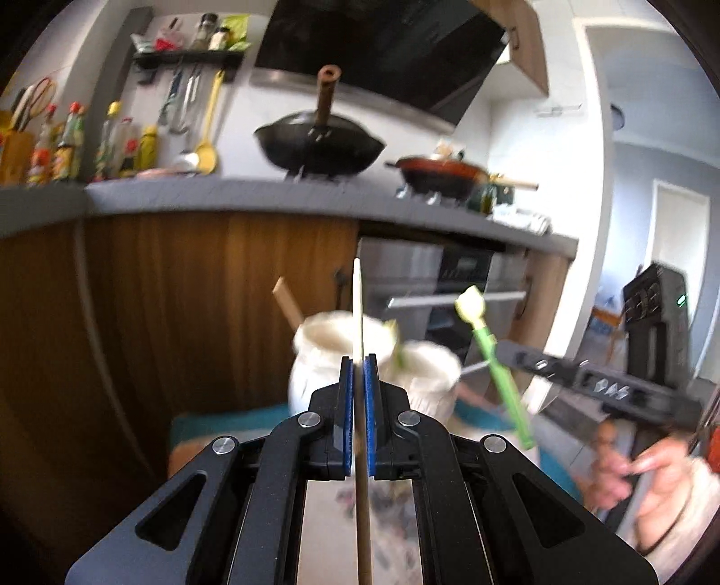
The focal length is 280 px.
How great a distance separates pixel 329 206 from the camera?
39.5 cm

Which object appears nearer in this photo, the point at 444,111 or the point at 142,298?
the point at 142,298

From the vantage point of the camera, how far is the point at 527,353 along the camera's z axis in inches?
6.45

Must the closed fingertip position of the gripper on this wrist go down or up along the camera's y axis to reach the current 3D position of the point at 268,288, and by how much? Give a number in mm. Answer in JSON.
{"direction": "up", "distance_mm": 49}

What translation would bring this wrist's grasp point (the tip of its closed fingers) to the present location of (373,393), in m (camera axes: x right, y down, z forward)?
(0.005, -0.002, -0.038)

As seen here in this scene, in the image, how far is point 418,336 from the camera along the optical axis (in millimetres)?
616

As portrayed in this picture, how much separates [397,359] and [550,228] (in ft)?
3.774

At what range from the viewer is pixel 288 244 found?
41.4cm

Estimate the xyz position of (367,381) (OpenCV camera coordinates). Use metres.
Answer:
(0.003, 0.031, 0.101)

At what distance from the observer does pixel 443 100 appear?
910 mm

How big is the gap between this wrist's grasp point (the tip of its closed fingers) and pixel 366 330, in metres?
0.126

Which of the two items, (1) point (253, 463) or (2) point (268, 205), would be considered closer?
(1) point (253, 463)

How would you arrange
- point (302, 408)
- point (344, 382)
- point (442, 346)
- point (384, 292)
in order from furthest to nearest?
point (442, 346) > point (384, 292) > point (302, 408) > point (344, 382)

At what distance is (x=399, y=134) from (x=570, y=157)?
78.4 cm

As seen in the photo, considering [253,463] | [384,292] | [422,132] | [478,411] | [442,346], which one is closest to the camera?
[253,463]

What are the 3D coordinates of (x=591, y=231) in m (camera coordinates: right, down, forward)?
(0.955, -0.271, 0.828)

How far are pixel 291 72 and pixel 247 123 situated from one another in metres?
0.236

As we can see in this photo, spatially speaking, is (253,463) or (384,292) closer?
(253,463)

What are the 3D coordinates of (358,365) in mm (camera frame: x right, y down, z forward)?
(-1, 32, 127)

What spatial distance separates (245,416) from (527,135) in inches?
60.47

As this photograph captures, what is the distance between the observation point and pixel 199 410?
426mm

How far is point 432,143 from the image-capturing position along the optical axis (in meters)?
1.092

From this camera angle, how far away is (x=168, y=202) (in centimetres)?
28.6

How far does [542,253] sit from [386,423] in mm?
958

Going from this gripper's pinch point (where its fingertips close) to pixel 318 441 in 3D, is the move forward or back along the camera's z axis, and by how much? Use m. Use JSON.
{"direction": "back", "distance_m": 0.057}

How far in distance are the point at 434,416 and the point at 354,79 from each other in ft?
3.430

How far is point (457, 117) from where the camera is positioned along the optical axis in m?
0.988
